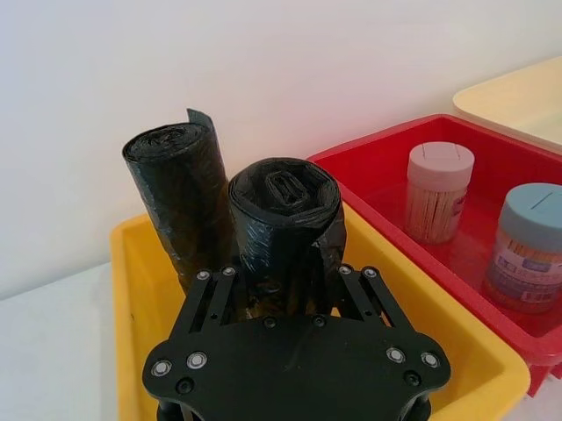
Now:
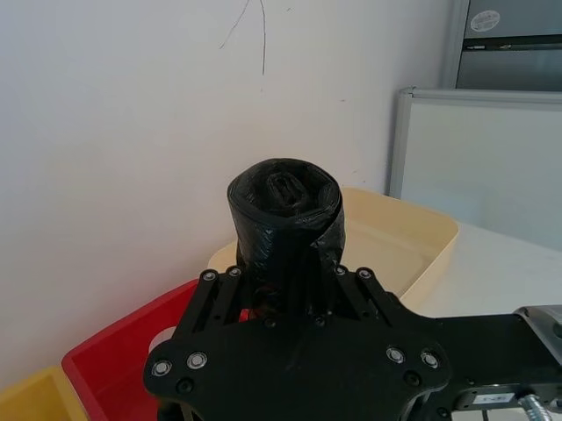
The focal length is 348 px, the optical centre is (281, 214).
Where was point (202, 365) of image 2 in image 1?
on the gripper
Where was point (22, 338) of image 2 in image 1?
[258, 145]
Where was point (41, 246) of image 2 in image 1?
[290, 38]
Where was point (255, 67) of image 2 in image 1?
out of view
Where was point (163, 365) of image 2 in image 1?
on the gripper
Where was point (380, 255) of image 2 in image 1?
out of view
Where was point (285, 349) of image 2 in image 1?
on the gripper
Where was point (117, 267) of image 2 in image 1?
[349, 88]
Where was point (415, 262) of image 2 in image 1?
out of view
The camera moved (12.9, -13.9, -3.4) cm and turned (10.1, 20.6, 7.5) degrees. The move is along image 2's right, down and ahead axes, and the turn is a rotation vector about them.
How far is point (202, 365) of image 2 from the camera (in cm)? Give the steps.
Match in image 1: it moves with the camera, so can't triangulate
Estimated depth ≈ 9.7 cm
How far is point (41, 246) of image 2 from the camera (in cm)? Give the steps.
Match in image 1: (290, 38)
Lens distortion: small
With the camera's turn undone = (290, 38) rotated by (-10.1, -20.6, -7.5) degrees = (145, 109)
Disparity in y = 109 - 246 = -137 px
Pixels from centre = 109 - 214 = -105 px
Depth = (focal length * move down - pixels from centre * move ahead) / disparity = (348 * (-13.9) - (-105) * (-3.4)) / (-137) = (-4837.2 - 357) / (-137) = -5194.2 / (-137) = 37.9 cm
